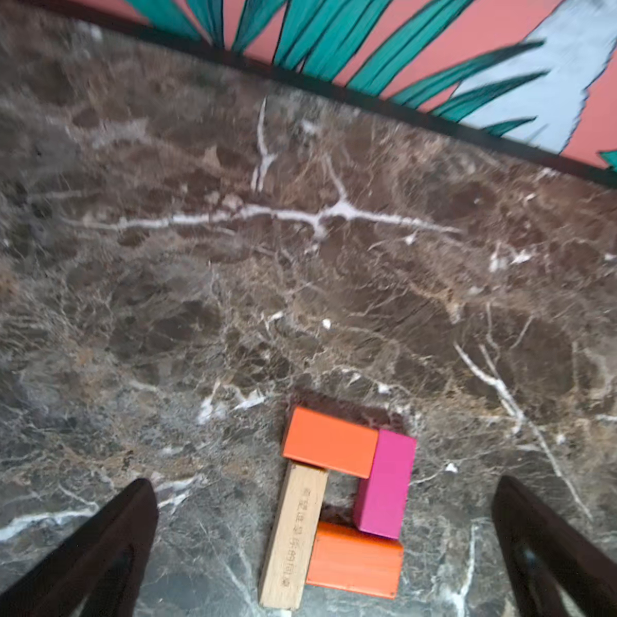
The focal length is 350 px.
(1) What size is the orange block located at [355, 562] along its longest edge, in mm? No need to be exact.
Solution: roughly 59 mm
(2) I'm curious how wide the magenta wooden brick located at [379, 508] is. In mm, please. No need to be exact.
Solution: roughly 31 mm
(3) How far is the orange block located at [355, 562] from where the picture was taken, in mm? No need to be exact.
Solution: roughly 217 mm
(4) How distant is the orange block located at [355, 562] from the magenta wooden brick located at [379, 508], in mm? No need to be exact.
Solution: roughly 32 mm
